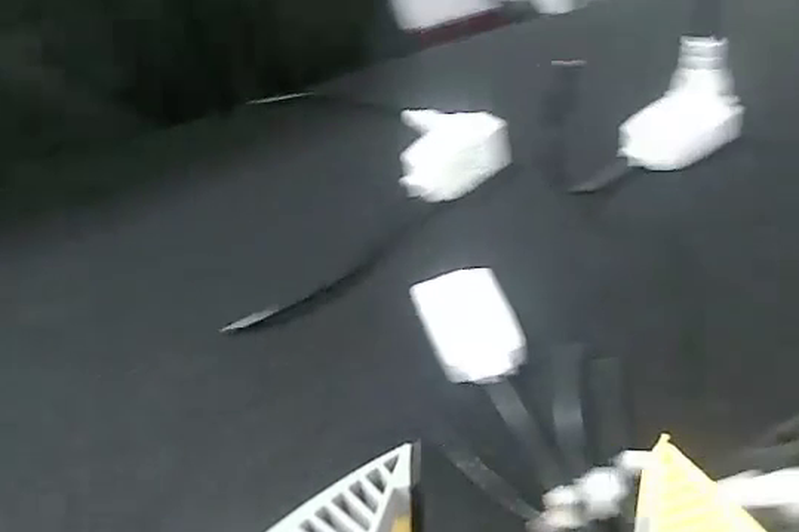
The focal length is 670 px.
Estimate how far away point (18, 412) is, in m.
0.308
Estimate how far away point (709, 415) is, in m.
0.266
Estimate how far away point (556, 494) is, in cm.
25.6
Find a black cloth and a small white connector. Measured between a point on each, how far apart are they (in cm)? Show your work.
Black cloth: at (762, 277), depth: about 30.0 cm
Small white connector: at (460, 150), depth: about 35.0 cm
Offset across the image: about 15.1 cm
Depth offset = 35.0 - 30.0 = 5.0 cm
Straight-line distance = sqrt(offset across the image^2 + depth offset^2) = sqrt(15.1^2 + 5.0^2) = 15.9 cm
